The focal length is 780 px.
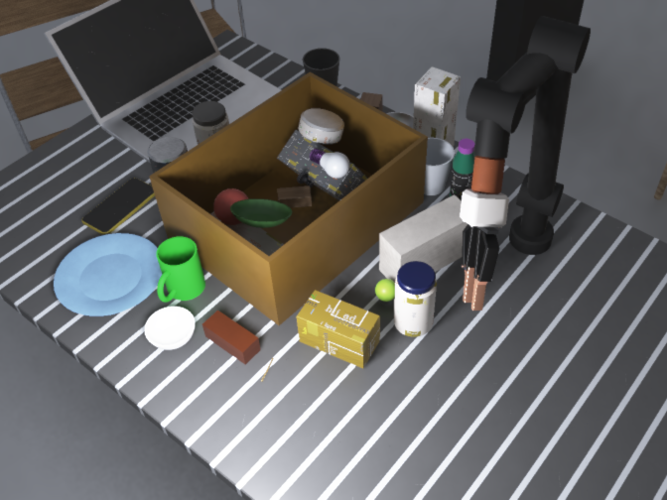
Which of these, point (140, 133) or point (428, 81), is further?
point (140, 133)

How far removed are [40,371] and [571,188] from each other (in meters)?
1.91

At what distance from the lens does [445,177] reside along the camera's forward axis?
1.52 m

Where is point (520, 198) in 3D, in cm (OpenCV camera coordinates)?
(33.0, -9.0, 136.2)

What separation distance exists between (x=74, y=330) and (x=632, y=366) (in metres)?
0.95

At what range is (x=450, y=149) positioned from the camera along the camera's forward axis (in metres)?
1.52

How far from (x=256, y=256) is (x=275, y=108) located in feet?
1.29

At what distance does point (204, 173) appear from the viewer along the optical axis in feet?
4.80

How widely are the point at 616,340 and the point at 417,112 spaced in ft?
1.88

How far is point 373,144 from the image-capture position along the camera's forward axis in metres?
1.53

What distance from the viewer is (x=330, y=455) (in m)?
1.19

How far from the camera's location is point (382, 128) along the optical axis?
1.48m

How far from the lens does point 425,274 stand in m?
1.25

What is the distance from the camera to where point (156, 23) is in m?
1.77

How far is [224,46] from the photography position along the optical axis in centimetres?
192.1

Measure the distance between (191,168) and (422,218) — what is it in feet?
1.41

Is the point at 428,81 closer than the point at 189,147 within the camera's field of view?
Yes

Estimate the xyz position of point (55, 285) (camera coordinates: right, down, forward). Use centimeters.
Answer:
(-49.7, 6.3, 141.9)

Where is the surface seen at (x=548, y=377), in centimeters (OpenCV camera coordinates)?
(35.3, 21.0, 126.4)

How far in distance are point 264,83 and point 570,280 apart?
2.736 feet
